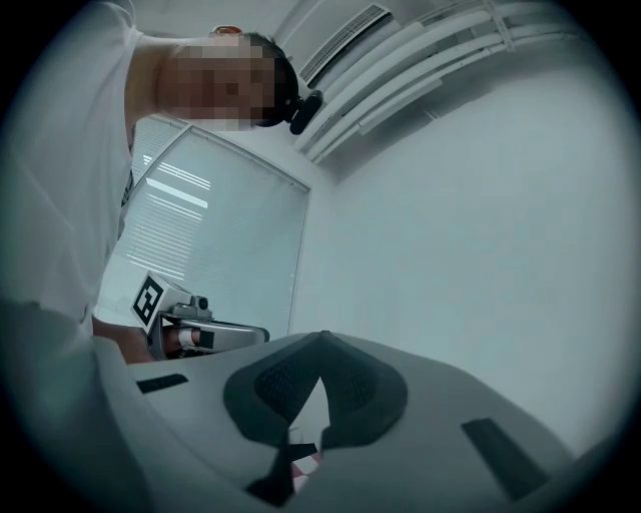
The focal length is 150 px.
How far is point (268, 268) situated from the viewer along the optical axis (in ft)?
2.845

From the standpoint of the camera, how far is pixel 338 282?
1077 mm

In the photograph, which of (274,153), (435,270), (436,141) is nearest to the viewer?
(435,270)

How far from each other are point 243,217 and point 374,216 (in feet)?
2.746

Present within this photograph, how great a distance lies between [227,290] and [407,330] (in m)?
0.902

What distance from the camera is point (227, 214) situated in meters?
0.777

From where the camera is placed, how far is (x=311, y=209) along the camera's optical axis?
3.865ft

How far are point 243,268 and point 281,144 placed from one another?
111.1cm

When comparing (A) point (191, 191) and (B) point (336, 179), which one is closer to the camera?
(A) point (191, 191)

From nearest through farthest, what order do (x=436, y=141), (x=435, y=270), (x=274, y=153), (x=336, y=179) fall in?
(x=435, y=270) → (x=436, y=141) → (x=274, y=153) → (x=336, y=179)

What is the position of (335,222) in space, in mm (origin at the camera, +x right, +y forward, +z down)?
(122, 1302, -290)

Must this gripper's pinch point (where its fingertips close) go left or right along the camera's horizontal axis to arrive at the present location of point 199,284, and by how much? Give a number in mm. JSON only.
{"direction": "left", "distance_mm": 587}

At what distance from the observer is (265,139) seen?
1046 mm

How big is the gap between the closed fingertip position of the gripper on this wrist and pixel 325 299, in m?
0.955

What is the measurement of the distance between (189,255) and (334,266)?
92.7 centimetres

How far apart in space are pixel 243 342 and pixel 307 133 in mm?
1480

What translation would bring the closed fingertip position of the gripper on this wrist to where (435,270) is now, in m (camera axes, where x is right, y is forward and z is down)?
(0.528, 0.490, 0.011)

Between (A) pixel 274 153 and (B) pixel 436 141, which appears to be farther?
(A) pixel 274 153

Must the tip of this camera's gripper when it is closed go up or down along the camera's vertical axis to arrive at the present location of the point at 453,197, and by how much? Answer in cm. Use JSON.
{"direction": "up", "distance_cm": 34.5}

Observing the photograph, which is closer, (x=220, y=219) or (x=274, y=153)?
(x=220, y=219)

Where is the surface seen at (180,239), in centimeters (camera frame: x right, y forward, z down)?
(-70.2, 59.7, -8.1)

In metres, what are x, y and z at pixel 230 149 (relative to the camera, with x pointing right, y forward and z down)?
(-0.629, 0.838, -0.742)

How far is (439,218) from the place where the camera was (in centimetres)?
63.4

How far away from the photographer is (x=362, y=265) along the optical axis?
953 millimetres

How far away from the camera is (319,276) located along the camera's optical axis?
1.056m

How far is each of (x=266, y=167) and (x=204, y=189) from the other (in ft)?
1.582

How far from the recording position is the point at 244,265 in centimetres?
78.6
